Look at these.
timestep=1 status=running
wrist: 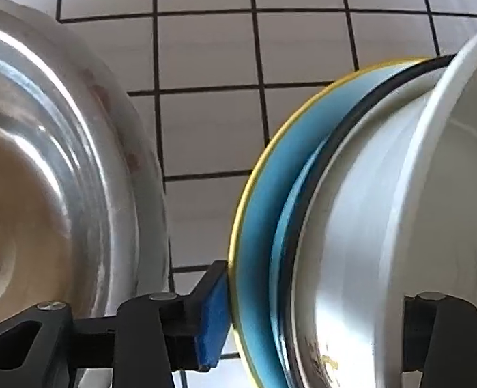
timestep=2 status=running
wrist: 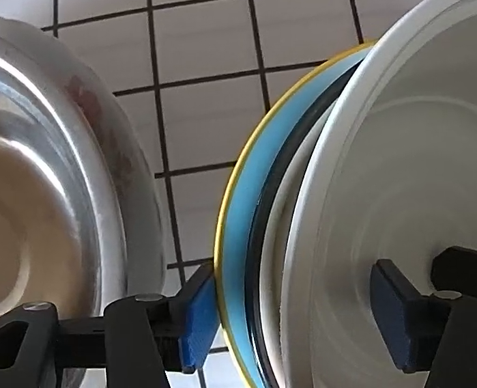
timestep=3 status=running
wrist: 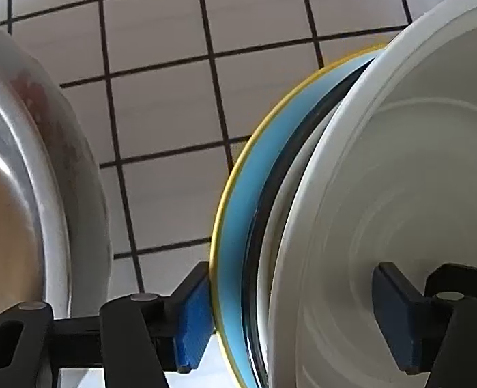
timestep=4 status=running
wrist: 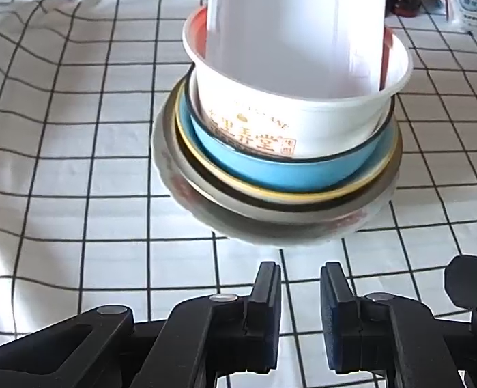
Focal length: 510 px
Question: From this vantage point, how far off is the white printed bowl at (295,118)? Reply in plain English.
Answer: Looks like 27.9 cm.

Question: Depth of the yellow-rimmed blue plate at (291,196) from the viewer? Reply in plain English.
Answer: The camera is 31.5 cm from the yellow-rimmed blue plate at (291,196).

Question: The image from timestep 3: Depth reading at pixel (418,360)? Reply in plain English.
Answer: Somewhere near 10.1 cm.

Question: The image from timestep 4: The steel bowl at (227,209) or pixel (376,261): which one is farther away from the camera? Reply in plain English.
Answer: Pixel (376,261) lies farther out.

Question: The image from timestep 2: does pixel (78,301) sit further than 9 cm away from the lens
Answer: yes

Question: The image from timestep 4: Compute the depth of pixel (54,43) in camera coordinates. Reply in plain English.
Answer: Its depth is about 48.1 cm.

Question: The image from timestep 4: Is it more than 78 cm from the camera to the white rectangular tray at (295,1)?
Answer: no

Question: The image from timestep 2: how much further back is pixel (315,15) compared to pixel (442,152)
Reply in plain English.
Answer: That's about 7.0 cm.

